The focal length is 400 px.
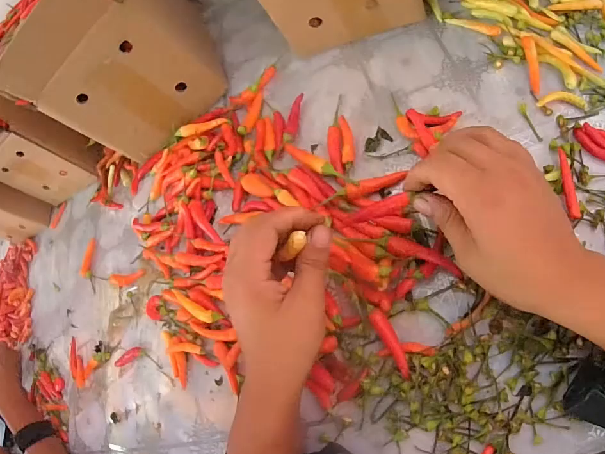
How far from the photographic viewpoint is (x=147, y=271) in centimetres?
42.5

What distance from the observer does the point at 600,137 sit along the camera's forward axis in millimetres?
244

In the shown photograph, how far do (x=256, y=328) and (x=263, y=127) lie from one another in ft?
0.776

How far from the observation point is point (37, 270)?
0.580 meters

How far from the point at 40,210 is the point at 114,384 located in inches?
16.12

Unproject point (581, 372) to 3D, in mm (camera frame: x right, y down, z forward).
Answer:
(176, 90, 191)

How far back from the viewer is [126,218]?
48.5 centimetres

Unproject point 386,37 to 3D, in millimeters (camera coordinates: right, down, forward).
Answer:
(84, -208, 385)

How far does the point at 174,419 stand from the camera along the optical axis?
1.148ft

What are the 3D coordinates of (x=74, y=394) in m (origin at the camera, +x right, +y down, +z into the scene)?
(-0.320, 0.215, 0.437)

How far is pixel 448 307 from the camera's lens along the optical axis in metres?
0.271

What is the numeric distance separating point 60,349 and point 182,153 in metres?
0.343

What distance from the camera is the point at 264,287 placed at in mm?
238

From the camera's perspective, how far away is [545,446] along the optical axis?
20.3 cm

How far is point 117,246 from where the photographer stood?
473 mm

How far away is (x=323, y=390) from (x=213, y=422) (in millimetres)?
120
